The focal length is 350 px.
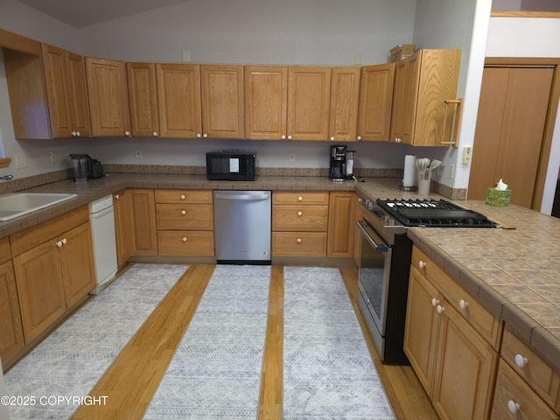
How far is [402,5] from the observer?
3793 mm

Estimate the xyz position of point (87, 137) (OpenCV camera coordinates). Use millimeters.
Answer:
(-2225, -836, 4105)

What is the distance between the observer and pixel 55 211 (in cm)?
246

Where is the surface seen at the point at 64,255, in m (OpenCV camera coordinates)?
(-1.59, 0.34, 2.62)

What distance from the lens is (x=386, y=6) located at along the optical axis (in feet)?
12.5

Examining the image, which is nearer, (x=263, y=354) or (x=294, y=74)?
(x=263, y=354)

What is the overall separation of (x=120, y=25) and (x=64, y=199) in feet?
7.54

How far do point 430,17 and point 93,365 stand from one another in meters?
3.97

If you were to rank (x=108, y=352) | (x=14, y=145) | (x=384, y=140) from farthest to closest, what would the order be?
(x=384, y=140), (x=14, y=145), (x=108, y=352)

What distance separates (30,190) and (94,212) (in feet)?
1.86

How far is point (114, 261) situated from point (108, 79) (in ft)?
6.01

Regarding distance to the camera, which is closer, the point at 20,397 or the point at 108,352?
the point at 20,397

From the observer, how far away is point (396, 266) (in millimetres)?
2164

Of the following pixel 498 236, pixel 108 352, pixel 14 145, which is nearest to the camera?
pixel 498 236

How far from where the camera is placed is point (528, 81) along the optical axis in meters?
3.05

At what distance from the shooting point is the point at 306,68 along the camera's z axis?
3.65 m

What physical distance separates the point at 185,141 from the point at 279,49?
4.91 feet

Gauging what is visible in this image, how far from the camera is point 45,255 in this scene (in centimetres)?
241

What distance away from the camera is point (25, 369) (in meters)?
2.18

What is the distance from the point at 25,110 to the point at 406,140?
321 centimetres

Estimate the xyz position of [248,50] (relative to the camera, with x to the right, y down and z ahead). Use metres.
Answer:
(-0.36, -1.78, 3.96)

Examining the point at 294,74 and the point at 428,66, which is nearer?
the point at 428,66

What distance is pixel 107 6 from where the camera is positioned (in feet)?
11.6
